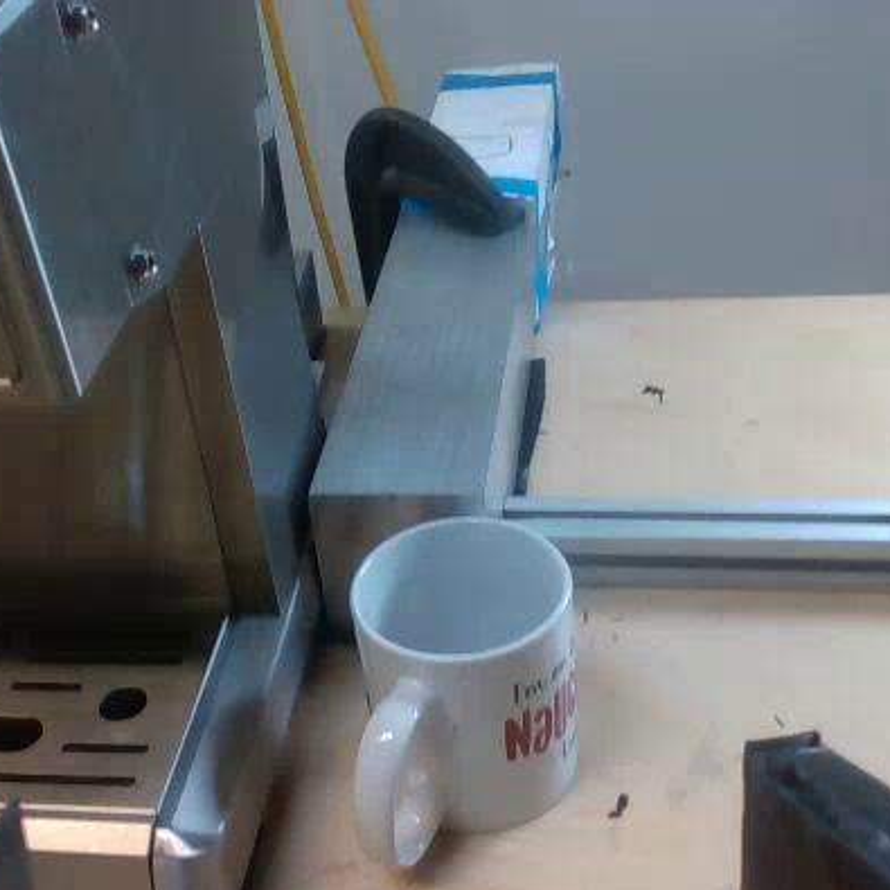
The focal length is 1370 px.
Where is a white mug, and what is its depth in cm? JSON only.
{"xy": [458, 598], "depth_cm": 54.7}
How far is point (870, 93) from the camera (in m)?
1.142
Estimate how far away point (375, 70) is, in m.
1.175
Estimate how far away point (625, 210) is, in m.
1.248
